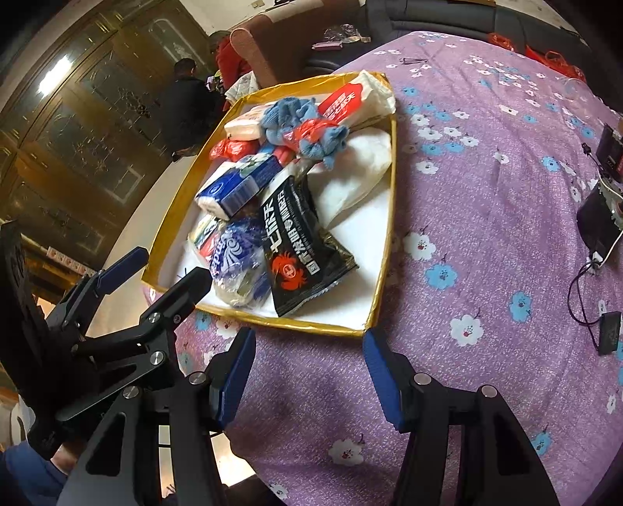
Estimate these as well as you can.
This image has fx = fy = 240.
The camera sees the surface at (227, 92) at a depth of 109.7 centimetres.
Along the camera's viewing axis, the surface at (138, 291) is 169.5 centimetres out.
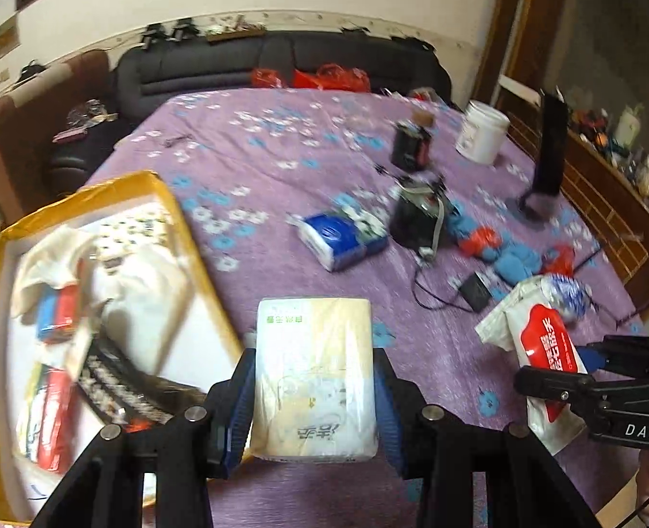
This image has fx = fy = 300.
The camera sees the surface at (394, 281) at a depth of 27.7 centimetres.
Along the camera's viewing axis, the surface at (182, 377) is 18.5 centimetres out.
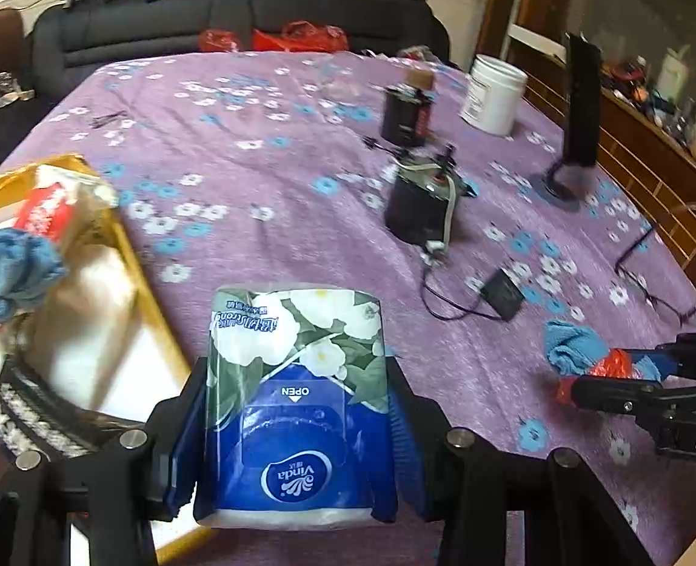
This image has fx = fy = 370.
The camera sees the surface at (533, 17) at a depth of 113.6 centimetres.
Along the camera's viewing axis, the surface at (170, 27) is 105.4 centimetres out.
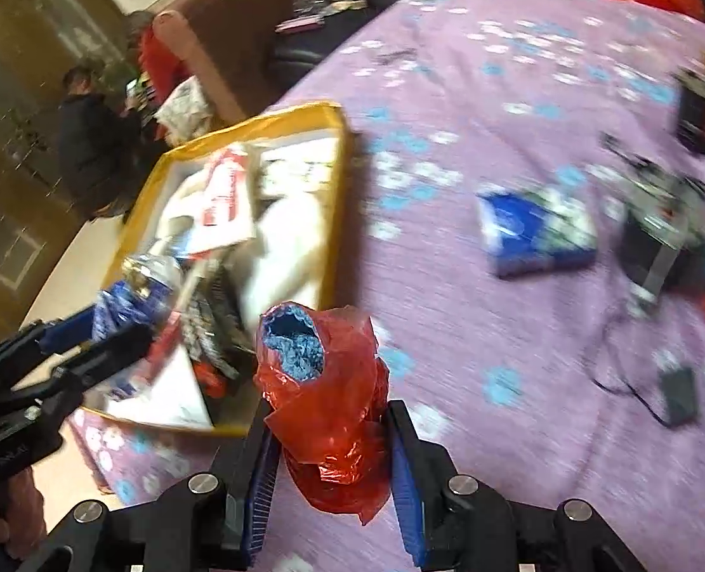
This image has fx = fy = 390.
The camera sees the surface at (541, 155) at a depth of 28.4 centimetres.
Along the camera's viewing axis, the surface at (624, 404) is 17.5 centimetres out.
